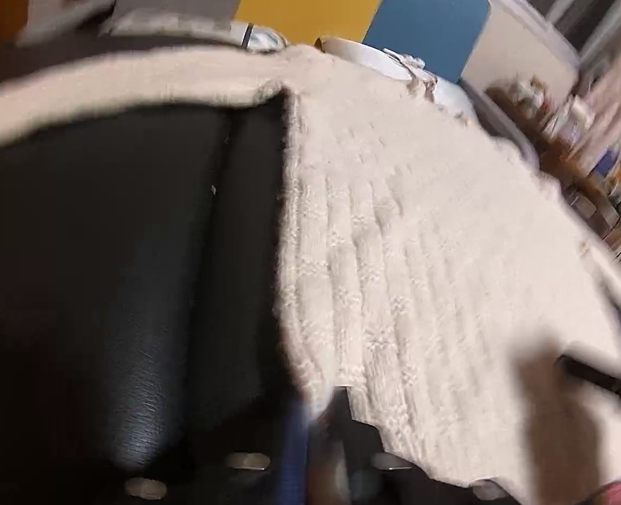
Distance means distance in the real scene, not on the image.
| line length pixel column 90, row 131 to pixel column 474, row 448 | 29.5 cm |
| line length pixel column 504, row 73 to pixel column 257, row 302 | 161.9 cm |
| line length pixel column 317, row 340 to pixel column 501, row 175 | 35.3 cm |
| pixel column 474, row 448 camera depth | 12.5 cm |
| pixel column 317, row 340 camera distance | 13.3 cm |
